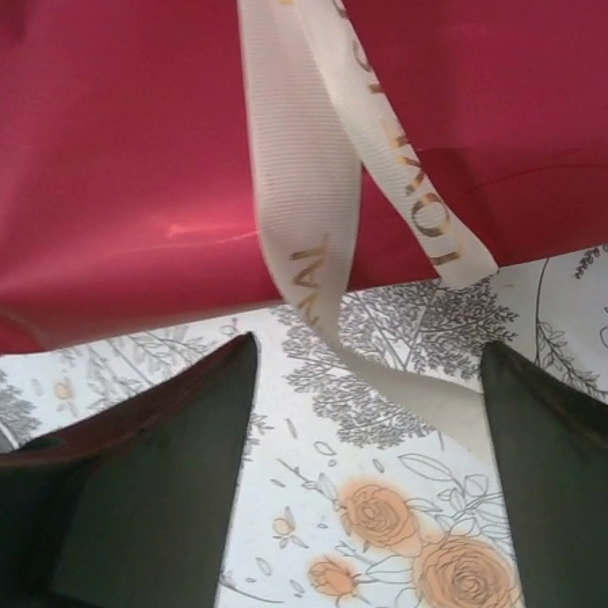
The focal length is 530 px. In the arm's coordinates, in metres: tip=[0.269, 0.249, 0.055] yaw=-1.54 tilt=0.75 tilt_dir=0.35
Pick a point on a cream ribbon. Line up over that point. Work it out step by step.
Cream ribbon: at (321, 115)
Where the gripper would land: (402, 318)
Gap right in the image ≈ -0.003 m
Gap up in the image ≈ 0.060 m
Image right, in the arm's axes = (cos(yaw), sin(yaw)) = (cos(-1.54), sin(-1.54)) = (0.031, -1.000)
Image up, in the arm's axes = (-sin(yaw), cos(yaw)) = (1.000, 0.031)
Move = gap right × image right + gap up × image up = -0.003 × (0.031, -1.000) + 0.060 × (1.000, 0.031) = (0.060, 0.005) m
New position = tip + move = (0.269, 0.249) + (0.060, 0.005) = (0.329, 0.254) m
Length of the move = √(0.060² + 0.005²) = 0.060 m
Lined up before the move (within 0.02 m)? 0.060 ≥ 0.02, so no
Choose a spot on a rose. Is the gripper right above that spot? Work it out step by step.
Rose: at (378, 515)
Where the gripper would land: (402, 318)
Gap right in the image ≈ -0.009 m
Gap up in the image ≈ -0.081 m
Image right, in the arm's axes = (cos(yaw), sin(yaw)) = (cos(-1.54), sin(-1.54)) = (0.031, -1.000)
Image up, in the arm's axes = (-sin(yaw), cos(yaw)) = (1.000, 0.031)
Move = gap right × image right + gap up × image up = -0.009 × (0.031, -1.000) + (-0.081) × (1.000, 0.031) = (-0.081, 0.006) m
New position = tip + move = (0.269, 0.249) + (-0.081, 0.006) = (0.188, 0.255) m
Length of the move = √((-0.081)² + 0.006²) = 0.081 m
Lined up (within 0.02 m)? 0.081 ≥ 0.02, so no
